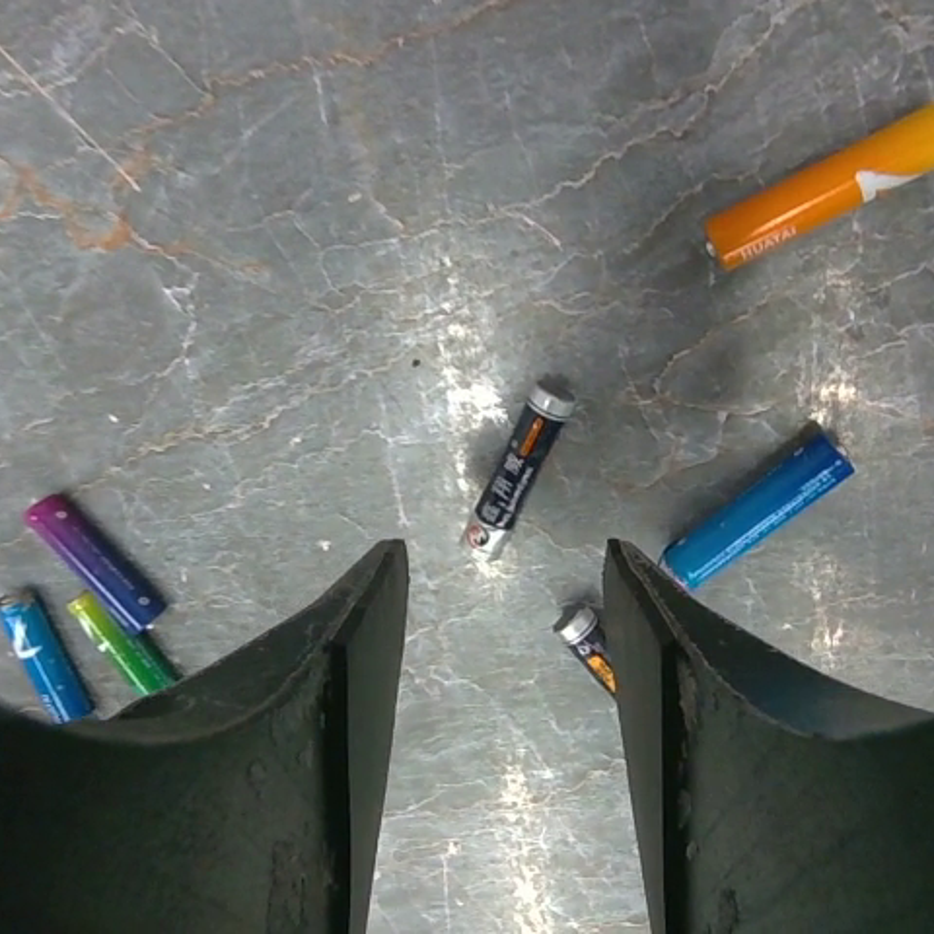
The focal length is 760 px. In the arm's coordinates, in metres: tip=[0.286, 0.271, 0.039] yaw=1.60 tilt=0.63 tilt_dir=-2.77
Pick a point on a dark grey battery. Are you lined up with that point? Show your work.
Dark grey battery: pixel (580, 631)
Going straight down, the gripper lands at: (527, 518)
Gap right in the picture ~ 0.013 m
Gap up in the picture ~ -0.025 m
Picture right, in the arm's axes = (cos(yaw), sin(yaw)) = (cos(1.60), sin(1.60)) = (-0.029, 1.000)
Picture up, in the arm's axes = (-sin(yaw), cos(yaw)) = (-1.000, -0.029)
Move = gap right * picture right + gap up * picture up = 0.013 * (-0.029, 1.000) + (-0.025) * (-1.000, -0.029) = (0.025, 0.014) m
Goal = tip + move = (0.286, 0.271) + (0.025, 0.014) = (0.311, 0.285) m
Distance to move = sqrt(0.025**2 + 0.014**2) = 0.029 m
Lined up (within 0.02 m)? 0.029 >= 0.02, so no
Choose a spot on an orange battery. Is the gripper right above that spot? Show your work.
Orange battery: pixel (917, 144)
Going straight down, the gripper lands at: (527, 518)
Gap right in the picture ~ 0.069 m
Gap up in the picture ~ 0.075 m
Picture right, in the arm's axes = (cos(yaw), sin(yaw)) = (cos(1.60), sin(1.60)) = (-0.029, 1.000)
Picture up, in the arm's axes = (-sin(yaw), cos(yaw)) = (-1.000, -0.029)
Move = gap right * picture right + gap up * picture up = 0.069 * (-0.029, 1.000) + 0.075 * (-1.000, -0.029) = (-0.077, 0.067) m
Goal = tip + move = (0.286, 0.271) + (-0.077, 0.067) = (0.209, 0.338) m
Distance to move = sqrt((-0.077)**2 + 0.067**2) = 0.102 m
Lined up (within 0.02 m)? 0.102 >= 0.02, so no
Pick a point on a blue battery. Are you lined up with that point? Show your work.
Blue battery: pixel (818, 466)
Going straight down, the gripper lands at: (527, 518)
Gap right in the picture ~ 0.060 m
Gap up in the picture ~ 0.017 m
Picture right, in the arm's axes = (cos(yaw), sin(yaw)) = (cos(1.60), sin(1.60)) = (-0.029, 1.000)
Picture up, in the arm's axes = (-sin(yaw), cos(yaw)) = (-1.000, -0.029)
Move = gap right * picture right + gap up * picture up = 0.060 * (-0.029, 1.000) + 0.017 * (-1.000, -0.029) = (-0.019, 0.060) m
Goal = tip + move = (0.286, 0.271) + (-0.019, 0.060) = (0.267, 0.331) m
Distance to move = sqrt((-0.019)**2 + 0.060**2) = 0.063 m
Lined up (within 0.02 m)? 0.063 >= 0.02, so no
